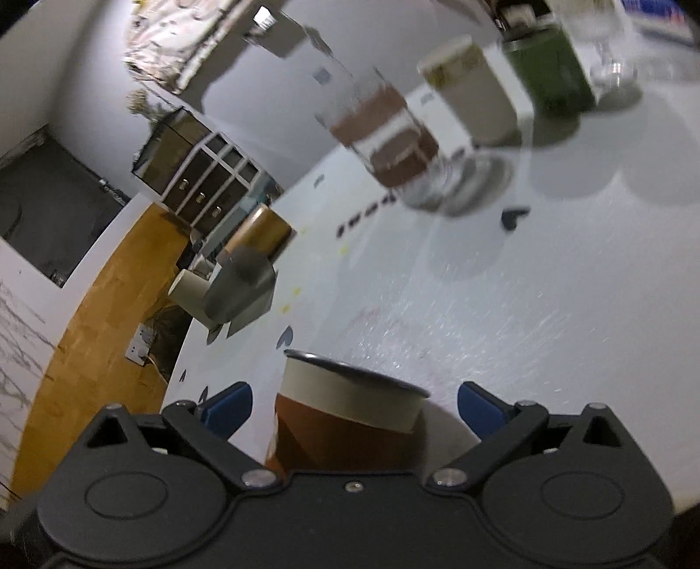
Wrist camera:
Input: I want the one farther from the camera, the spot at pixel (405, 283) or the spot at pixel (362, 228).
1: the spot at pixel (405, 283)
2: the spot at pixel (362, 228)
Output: 2
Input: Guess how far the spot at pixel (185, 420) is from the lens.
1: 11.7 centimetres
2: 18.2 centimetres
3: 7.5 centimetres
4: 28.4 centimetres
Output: 3
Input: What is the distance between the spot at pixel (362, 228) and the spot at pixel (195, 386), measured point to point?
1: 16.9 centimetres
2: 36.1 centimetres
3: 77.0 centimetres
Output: 2
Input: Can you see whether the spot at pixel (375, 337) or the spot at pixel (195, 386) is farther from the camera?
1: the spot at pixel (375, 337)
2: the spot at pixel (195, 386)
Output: 2
